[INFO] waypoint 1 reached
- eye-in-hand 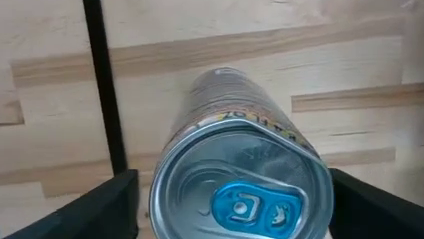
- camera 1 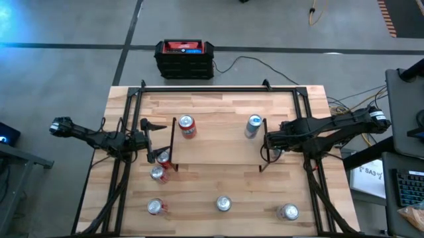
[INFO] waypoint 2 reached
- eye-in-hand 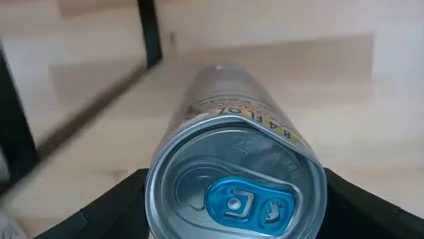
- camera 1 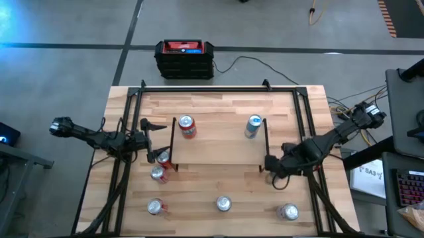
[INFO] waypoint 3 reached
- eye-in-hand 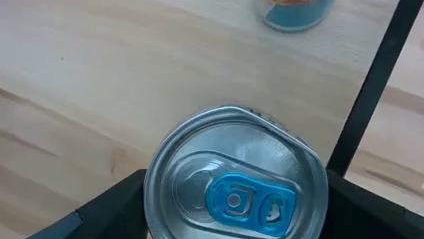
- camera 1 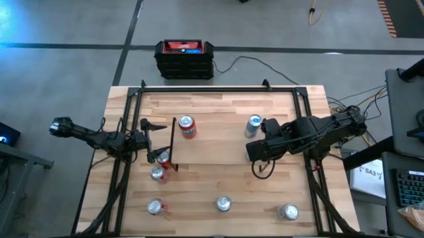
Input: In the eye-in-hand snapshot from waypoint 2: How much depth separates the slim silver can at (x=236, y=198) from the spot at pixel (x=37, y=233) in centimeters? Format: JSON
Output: {"value_cm": 21.7}
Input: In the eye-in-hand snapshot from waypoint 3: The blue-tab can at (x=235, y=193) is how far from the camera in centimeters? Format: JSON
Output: {"value_cm": 9.0}
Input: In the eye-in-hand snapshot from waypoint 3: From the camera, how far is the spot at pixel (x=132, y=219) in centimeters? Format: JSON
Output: {"value_cm": 8.3}
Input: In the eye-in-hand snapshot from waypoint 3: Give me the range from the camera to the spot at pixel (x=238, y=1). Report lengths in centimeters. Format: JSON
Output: {"value_cm": 22.0}
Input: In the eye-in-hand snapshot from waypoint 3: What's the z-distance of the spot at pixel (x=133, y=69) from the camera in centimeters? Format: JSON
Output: {"value_cm": 23.5}
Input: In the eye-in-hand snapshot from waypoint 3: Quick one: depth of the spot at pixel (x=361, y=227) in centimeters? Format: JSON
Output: {"value_cm": 7.6}
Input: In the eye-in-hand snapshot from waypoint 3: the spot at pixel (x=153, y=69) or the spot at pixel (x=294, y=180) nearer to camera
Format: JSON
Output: {"value": "spot at pixel (x=294, y=180)"}
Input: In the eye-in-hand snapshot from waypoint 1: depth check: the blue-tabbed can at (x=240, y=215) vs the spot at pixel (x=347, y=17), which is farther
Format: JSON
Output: {"value": "spot at pixel (x=347, y=17)"}
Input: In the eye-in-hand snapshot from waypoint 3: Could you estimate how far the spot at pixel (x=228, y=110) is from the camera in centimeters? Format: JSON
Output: {"value_cm": 9.0}
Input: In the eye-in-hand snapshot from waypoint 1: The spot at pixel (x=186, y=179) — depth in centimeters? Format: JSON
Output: {"value_cm": 9.2}
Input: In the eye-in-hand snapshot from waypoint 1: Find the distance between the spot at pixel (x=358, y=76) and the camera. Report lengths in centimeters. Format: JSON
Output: {"value_cm": 22.1}
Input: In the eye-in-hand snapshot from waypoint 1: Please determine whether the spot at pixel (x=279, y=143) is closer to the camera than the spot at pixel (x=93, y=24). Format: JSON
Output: {"value": true}
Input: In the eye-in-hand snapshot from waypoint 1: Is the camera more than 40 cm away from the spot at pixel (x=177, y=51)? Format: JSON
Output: {"value": false}
